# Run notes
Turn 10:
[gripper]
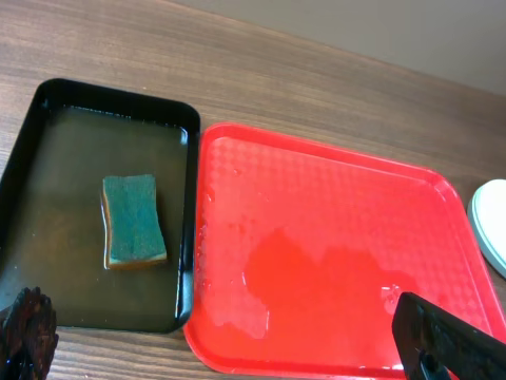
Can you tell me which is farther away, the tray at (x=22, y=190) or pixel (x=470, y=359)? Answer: The tray at (x=22, y=190).
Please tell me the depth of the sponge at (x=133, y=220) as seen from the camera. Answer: 0.329 m.
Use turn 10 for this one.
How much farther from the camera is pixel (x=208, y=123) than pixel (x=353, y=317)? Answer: 0.072 m.
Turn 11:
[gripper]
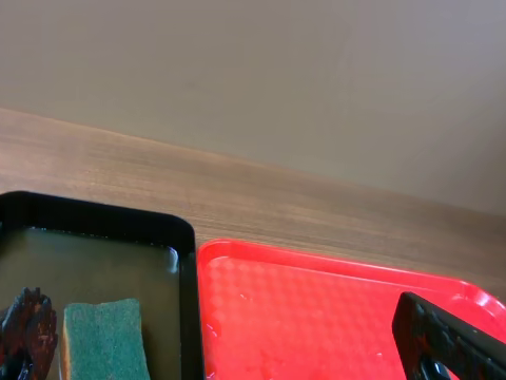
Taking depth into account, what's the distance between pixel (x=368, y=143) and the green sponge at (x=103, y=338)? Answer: 0.590 m.
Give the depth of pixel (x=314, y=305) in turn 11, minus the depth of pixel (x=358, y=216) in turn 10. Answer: -0.110 m.
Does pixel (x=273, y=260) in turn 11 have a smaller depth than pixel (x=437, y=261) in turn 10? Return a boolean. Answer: True
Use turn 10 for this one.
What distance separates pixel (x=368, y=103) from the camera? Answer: 0.619 m.
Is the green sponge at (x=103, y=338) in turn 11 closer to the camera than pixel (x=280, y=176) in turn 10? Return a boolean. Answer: True
